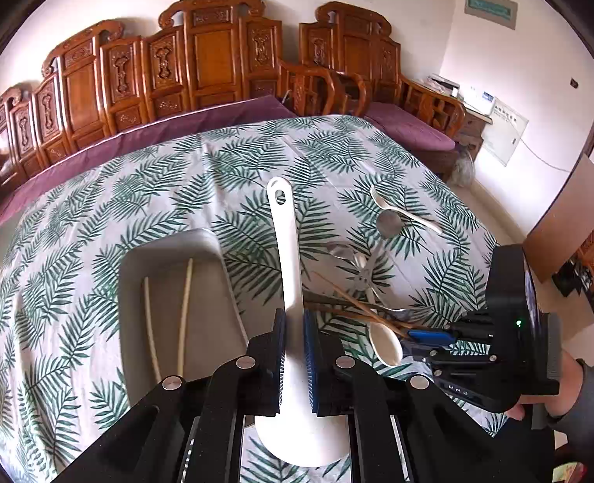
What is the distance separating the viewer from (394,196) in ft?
1.36

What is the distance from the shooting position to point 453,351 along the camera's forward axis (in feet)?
0.76

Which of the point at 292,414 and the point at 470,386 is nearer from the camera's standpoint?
the point at 292,414

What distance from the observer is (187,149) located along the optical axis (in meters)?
0.48

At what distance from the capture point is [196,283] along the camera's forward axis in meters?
0.27

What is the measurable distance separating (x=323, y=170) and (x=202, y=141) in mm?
299

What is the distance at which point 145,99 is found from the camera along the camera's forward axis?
0.84m

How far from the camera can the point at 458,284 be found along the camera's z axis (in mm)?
299

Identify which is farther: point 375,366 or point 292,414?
point 375,366

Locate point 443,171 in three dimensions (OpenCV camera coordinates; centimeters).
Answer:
(80.2, -39.9, 110.5)

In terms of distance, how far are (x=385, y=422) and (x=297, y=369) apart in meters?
0.07

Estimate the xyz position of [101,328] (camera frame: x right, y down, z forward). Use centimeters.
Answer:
(-24.5, 10.4, 21.0)

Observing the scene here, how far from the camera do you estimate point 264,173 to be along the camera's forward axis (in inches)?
16.72

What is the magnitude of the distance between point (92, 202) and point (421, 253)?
2.032 ft

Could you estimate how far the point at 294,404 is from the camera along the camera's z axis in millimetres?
100

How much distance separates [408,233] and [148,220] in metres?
0.42

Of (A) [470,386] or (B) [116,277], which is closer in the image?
(A) [470,386]

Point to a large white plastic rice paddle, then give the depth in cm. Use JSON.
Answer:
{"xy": [286, 256], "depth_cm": 12.4}
